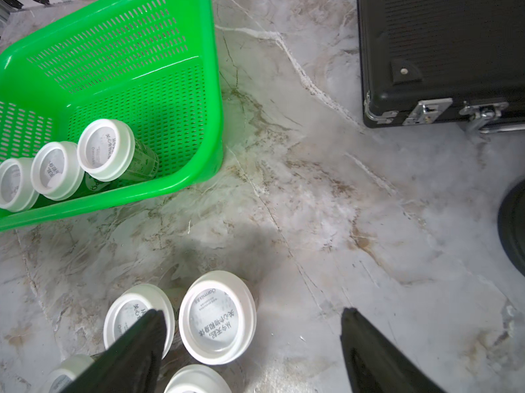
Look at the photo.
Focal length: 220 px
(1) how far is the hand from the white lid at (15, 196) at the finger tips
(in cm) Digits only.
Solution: 38.8
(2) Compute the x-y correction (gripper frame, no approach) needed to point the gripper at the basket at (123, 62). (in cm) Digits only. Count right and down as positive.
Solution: -21.2, -10.3
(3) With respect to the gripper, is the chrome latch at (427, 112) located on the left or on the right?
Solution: right
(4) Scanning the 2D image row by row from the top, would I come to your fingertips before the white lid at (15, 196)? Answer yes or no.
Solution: No.
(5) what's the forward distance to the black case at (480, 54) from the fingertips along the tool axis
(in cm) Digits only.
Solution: 16.5
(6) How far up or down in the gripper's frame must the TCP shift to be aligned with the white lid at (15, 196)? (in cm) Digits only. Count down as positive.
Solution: 5.2
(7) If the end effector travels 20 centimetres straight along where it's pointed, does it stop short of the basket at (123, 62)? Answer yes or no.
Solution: Yes.
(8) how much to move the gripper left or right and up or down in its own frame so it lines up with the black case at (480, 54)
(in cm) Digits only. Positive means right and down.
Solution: 19.8, -10.2
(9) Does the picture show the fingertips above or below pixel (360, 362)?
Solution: Above.
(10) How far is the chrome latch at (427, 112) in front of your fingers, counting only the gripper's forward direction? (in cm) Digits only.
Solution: 16.2
